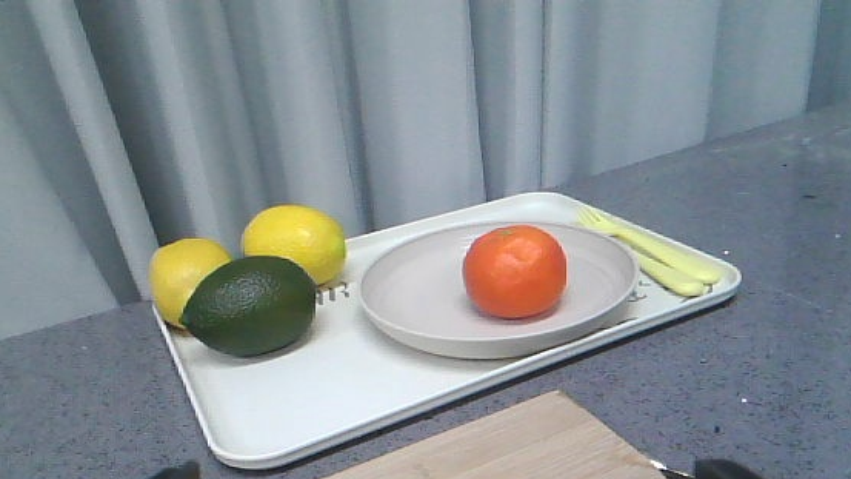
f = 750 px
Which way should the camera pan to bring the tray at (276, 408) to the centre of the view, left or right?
left
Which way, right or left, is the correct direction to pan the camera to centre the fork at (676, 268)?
right
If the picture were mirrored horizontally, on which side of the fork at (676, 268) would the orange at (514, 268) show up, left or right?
right
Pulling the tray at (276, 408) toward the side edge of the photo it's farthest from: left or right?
right
